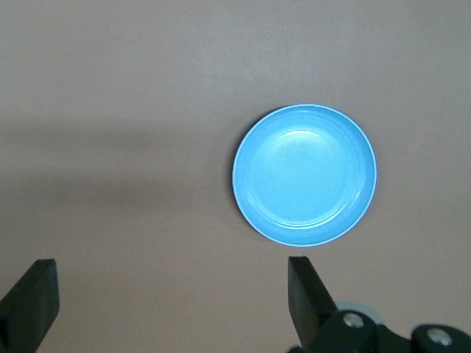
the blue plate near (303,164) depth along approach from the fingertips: 0.378 meters
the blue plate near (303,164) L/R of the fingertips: right
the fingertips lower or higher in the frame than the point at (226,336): higher
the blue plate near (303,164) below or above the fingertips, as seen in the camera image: above
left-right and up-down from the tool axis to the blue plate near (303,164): right: 0.160 meters, down: 0.046 meters
